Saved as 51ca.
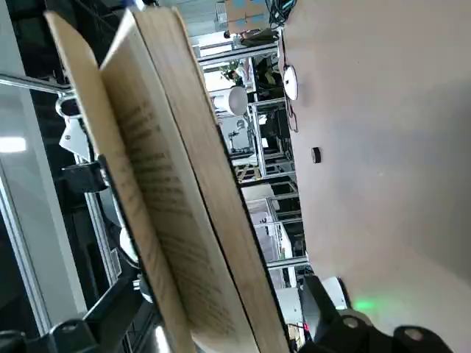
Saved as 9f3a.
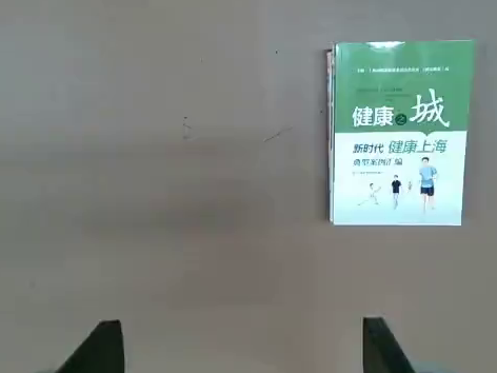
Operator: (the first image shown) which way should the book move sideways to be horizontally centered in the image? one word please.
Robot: Right
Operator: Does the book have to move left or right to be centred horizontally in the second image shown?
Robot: Left
